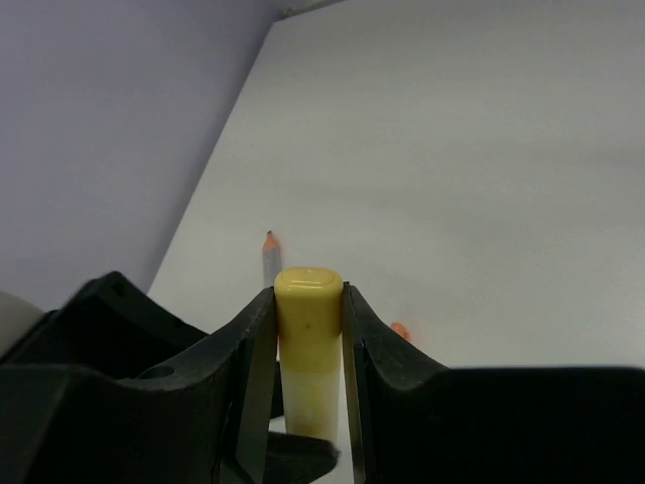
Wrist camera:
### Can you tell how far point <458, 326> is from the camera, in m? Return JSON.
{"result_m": 0.328}

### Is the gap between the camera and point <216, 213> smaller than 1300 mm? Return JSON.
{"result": true}

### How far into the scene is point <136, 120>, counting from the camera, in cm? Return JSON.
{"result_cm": 60.6}

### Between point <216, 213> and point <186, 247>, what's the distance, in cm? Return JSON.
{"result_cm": 7.3}

